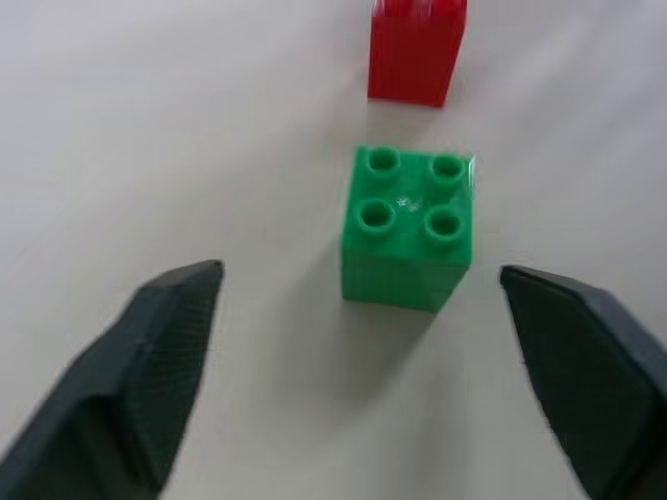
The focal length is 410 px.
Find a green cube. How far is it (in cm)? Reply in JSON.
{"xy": [409, 228], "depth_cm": 10.6}
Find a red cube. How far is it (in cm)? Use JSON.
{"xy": [417, 50], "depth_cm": 15.5}
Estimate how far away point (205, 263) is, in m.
0.098
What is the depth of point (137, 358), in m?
0.061
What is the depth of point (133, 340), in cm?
6.3
